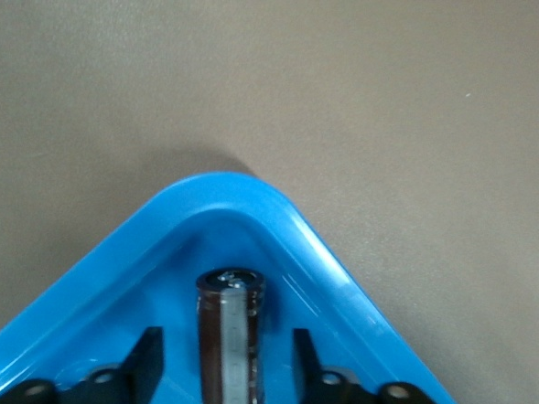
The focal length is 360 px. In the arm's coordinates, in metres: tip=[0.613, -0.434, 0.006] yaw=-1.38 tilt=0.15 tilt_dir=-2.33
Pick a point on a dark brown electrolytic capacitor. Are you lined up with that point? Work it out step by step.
Dark brown electrolytic capacitor: pixel (231, 352)
Going straight down, the gripper lands at: (226, 357)
Error right in the picture ≈ 0.002 m
Error up in the picture ≈ 0.017 m
Picture right, in the arm's axes = (cos(yaw), sin(yaw)) = (cos(-1.38), sin(-1.38)) = (0.190, -0.982)
Picture up, in the arm's axes = (-sin(yaw), cos(yaw)) = (0.982, 0.190)
Move = error right · picture right + error up · picture up = 0.002 · (0.190, -0.982) + 0.017 · (0.982, 0.190) = (0.017, 0.001) m
Target = tip + move = (0.613, -0.434) + (0.017, 0.001) = (0.630, -0.433) m
Distance to move = √(0.017² + 0.001²) = 0.017 m
Lined up (within 0.02 m)? 0.017 < 0.02, so yes
